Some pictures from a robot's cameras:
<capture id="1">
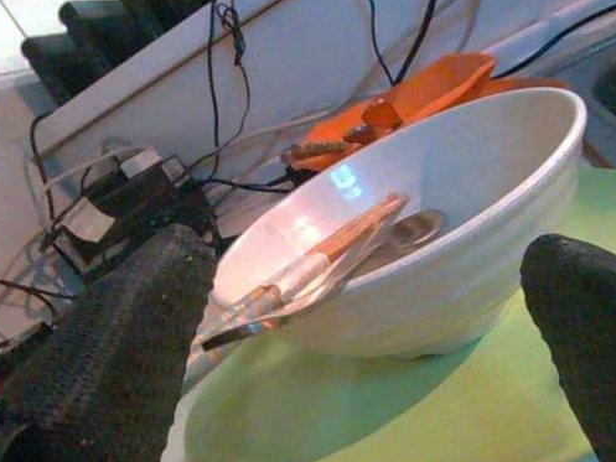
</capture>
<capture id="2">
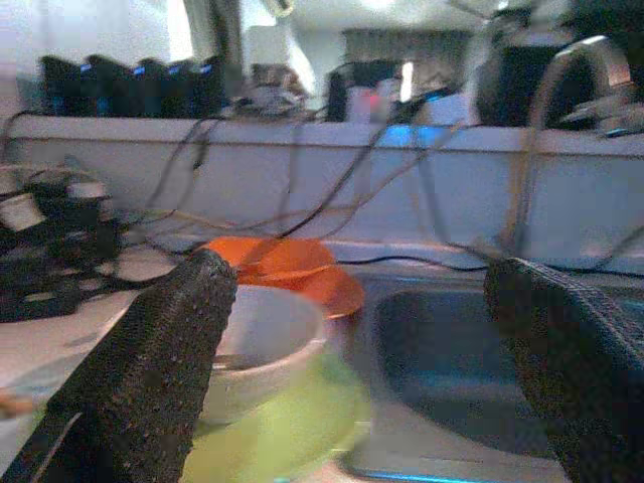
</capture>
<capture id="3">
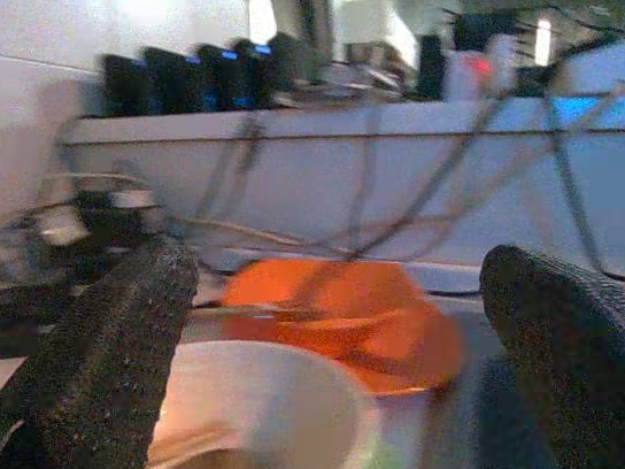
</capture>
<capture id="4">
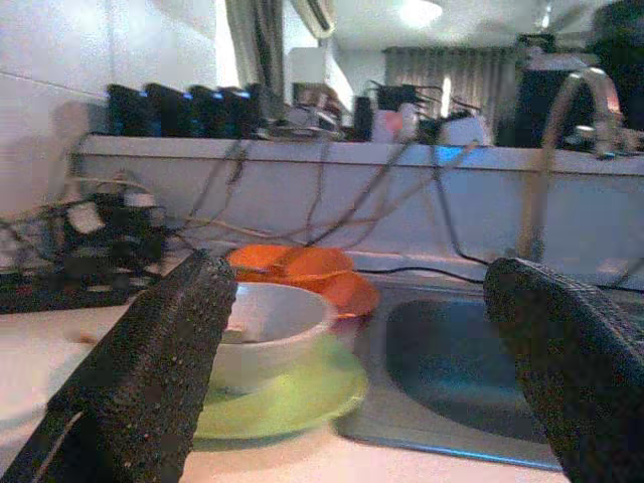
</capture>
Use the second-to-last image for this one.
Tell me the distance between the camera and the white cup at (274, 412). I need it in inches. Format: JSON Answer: {"result_in": 11.0}
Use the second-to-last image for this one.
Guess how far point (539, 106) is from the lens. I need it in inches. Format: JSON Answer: {"result_in": 19.1}
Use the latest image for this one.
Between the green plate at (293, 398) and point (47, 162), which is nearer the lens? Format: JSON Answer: {"result": "green plate at (293, 398)"}
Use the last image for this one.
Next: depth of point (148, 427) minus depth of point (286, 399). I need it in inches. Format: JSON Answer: {"result_in": -10.8}
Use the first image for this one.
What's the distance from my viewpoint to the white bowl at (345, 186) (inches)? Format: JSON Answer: {"result_in": 10.7}
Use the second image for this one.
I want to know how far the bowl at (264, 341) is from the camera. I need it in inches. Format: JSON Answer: {"result_in": 13.8}
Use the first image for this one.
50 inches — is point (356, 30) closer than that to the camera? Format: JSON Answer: {"result": true}
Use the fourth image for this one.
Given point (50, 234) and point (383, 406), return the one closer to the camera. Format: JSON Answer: {"result": "point (383, 406)"}
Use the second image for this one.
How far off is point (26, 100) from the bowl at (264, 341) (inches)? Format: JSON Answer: {"result_in": 29.1}
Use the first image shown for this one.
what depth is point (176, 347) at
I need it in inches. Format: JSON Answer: {"result_in": 3.3}
